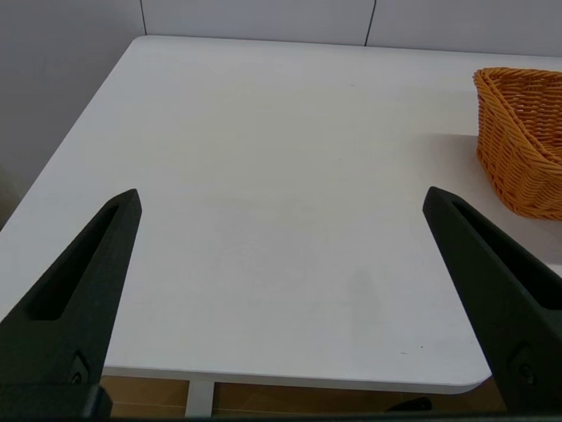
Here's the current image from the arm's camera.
[INFO] distance the spot at pixel (x=256, y=349) to the spot at pixel (x=244, y=173) (meters): 0.202
[INFO] the spot at pixel (x=142, y=179) camera depth (meters): 0.398
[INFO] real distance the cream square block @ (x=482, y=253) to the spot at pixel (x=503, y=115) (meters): Not in frame.
[INFO] the basket depth (from camera) (meters): 0.337
